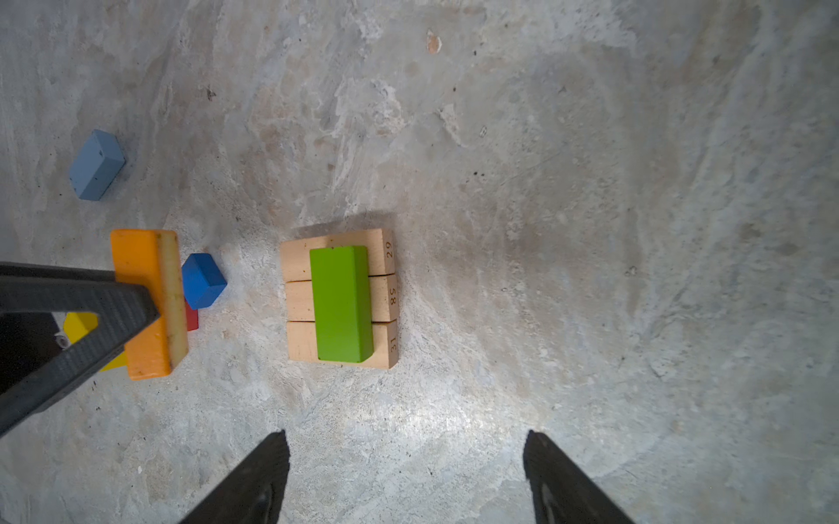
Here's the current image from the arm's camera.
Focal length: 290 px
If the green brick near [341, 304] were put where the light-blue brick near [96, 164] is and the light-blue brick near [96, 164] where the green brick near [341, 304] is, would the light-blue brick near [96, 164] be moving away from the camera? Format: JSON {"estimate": "no"}
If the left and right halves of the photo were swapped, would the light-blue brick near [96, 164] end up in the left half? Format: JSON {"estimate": "no"}
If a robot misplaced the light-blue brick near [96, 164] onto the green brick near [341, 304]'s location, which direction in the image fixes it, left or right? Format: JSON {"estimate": "left"}
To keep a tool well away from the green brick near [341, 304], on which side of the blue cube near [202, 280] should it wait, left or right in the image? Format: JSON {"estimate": "left"}
